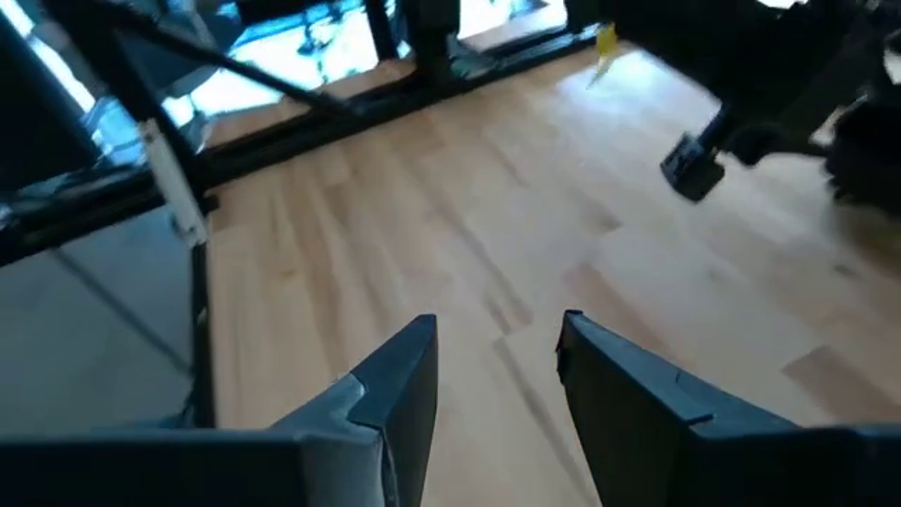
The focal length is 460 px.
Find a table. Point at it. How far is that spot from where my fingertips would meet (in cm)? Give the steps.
Where the fingertips would meet: at (503, 333), depth ~ 10.9 cm
Table: at (465, 224), depth ~ 48.6 cm
Forward = object depth - fingertip depth = 48.6 - 10.9 = 37.7 cm
Right of the fingertips ~ -0.4 cm
Down from the fingertips ~ -5.1 cm
Total distance = sqrt(forward**2 + right**2 + down**2) = sqrt(37.7**2 + (-0.4)**2 + (-5.1)**2) = 38.0 cm
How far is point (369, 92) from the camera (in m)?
0.673
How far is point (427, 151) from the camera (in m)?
0.588
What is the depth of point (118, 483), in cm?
3.6
